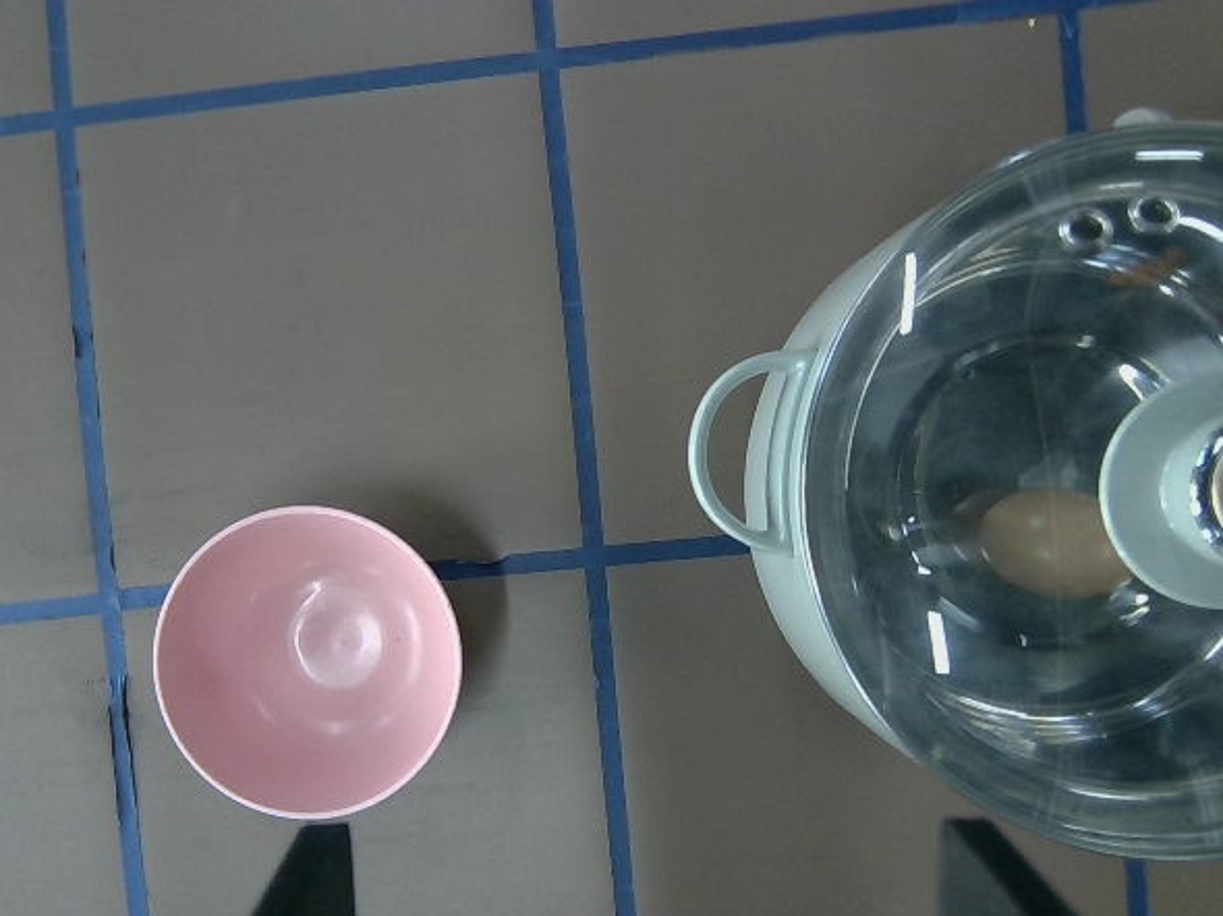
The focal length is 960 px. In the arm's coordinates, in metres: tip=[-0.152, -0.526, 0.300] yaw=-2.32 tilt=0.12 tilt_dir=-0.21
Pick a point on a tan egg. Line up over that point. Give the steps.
Tan egg: at (1045, 544)
Spot straight below the gripper: (631, 619)
Error right in the picture ≈ 0.161 m
Error up in the picture ≈ 0.040 m
Picture right, in the arm's axes = (cos(yaw), sin(yaw)) = (cos(-2.32), sin(-2.32)) = (-0.681, -0.732)
Picture up, in the arm's axes = (-sin(yaw), cos(yaw)) = (0.732, -0.681)
Move = error right * picture right + error up * picture up = 0.161 * (-0.681, -0.732) + 0.040 * (0.732, -0.681) = (-0.080, -0.145) m
Target = tip + move = (-0.152, -0.526) + (-0.080, -0.145) = (-0.232, -0.671) m
Length of the move = sqrt((-0.080)^2 + (-0.145)^2) = 0.166 m
Already lined up (within 0.02 m)? 0.166 >= 0.02, so no
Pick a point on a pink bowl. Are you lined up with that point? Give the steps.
Pink bowl: at (307, 651)
Spot straight below the gripper: (631, 619)
Error right in the picture ≈ -0.154 m
Error up in the picture ≈ -0.014 m
Picture right, in the arm's axes = (cos(yaw), sin(yaw)) = (cos(-2.32), sin(-2.32)) = (-0.681, -0.732)
Picture up, in the arm's axes = (-sin(yaw), cos(yaw)) = (0.732, -0.681)
Move = error right * picture right + error up * picture up = -0.154 * (-0.681, -0.732) + (-0.014) * (0.732, -0.681) = (0.095, 0.122) m
Target = tip + move = (-0.152, -0.526) + (0.095, 0.122) = (-0.057, -0.404) m
Length of the move = sqrt(0.095^2 + 0.122^2) = 0.155 m
Lined up (within 0.02 m)? 0.155 >= 0.02, so no
